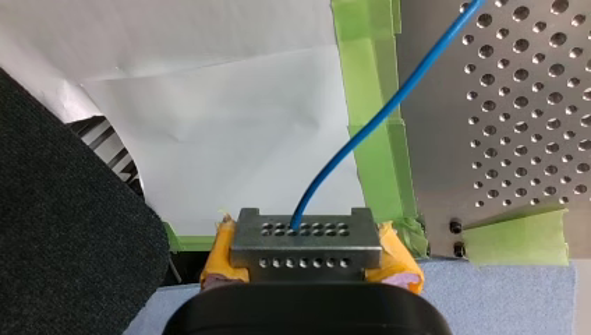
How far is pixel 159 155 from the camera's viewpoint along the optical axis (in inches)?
17.48

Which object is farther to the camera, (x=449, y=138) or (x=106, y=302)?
(x=106, y=302)

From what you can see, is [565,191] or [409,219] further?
[409,219]

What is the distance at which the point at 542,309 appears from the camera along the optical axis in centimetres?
41.0

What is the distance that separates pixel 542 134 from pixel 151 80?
1.057 feet

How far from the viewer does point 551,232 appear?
0.335 meters

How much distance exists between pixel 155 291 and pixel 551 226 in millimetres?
394

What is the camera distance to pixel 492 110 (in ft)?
0.967

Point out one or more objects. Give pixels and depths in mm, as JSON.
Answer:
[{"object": "white sheet", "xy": [230, 131], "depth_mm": 382}]

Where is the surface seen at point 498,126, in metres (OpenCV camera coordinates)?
(0.143, -0.038, 0.301)

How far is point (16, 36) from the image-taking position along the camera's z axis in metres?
0.388

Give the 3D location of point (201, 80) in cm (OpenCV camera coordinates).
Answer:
(-8.2, -8.4, 35.8)

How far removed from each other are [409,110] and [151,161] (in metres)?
0.281

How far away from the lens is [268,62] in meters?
0.320

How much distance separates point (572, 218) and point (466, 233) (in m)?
0.080

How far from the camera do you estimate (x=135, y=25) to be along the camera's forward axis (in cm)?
34.8

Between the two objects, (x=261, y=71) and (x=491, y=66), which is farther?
(x=261, y=71)

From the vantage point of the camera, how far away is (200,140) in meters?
0.405
